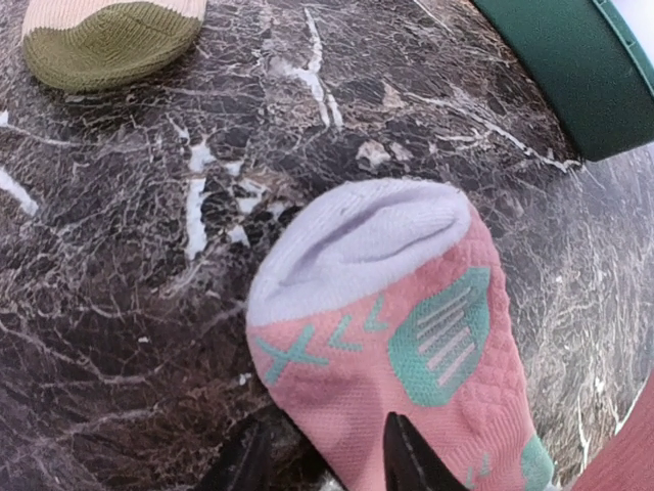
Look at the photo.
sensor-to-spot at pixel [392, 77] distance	15 centimetres
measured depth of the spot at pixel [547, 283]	17 centimetres
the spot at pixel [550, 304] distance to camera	16 centimetres
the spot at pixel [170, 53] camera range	10 centimetres
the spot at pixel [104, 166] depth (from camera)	10 centimetres
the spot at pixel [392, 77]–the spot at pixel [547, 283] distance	14 centimetres
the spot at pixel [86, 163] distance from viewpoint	9 centimetres
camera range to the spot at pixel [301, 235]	9 centimetres
